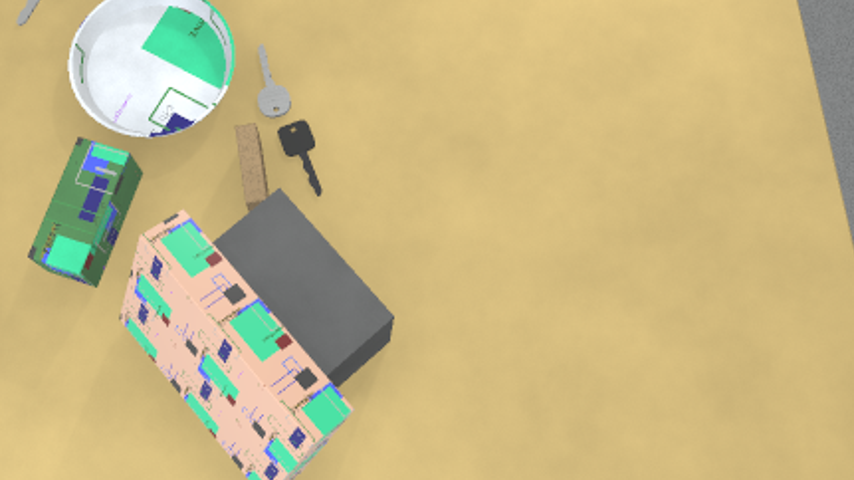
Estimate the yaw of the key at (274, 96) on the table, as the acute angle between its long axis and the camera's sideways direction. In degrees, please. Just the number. 76
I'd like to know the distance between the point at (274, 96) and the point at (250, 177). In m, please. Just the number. 0.079
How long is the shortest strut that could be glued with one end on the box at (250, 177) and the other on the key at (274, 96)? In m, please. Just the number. 0.019
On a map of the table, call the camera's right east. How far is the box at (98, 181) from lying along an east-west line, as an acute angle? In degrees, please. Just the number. 73
